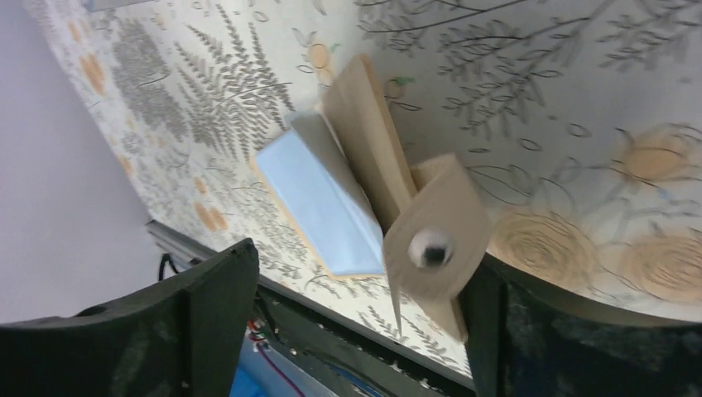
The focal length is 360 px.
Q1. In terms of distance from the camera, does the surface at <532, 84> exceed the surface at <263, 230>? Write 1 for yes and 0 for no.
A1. 0

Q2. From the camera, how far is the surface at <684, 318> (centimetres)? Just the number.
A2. 11.6

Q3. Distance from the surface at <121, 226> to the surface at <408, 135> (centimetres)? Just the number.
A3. 67.9

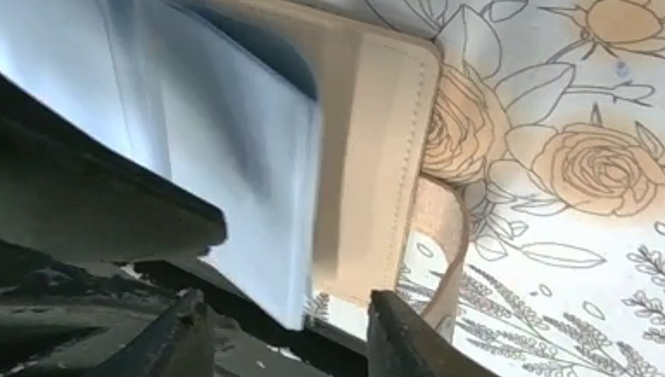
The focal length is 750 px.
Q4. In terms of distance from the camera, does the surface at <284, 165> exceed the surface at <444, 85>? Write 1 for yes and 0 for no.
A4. 1

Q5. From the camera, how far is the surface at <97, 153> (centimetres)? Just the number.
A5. 17.3

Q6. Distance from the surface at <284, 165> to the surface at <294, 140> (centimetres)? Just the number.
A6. 1.1

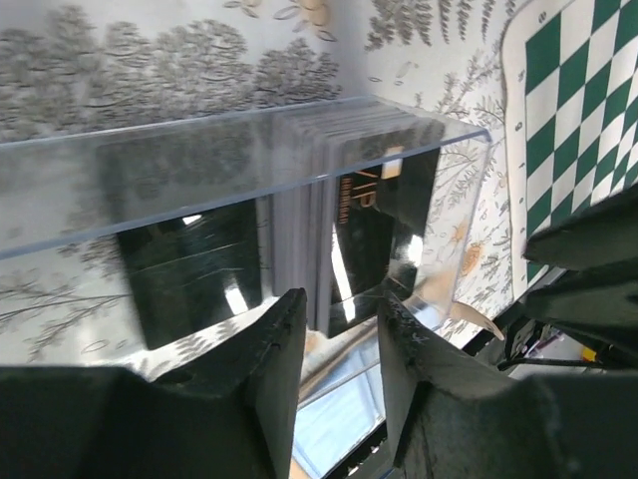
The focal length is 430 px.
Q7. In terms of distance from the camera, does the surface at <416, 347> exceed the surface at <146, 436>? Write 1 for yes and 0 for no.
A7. 1

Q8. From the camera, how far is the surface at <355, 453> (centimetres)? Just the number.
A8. 36.3

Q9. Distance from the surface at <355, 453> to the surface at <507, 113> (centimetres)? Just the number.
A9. 29.5

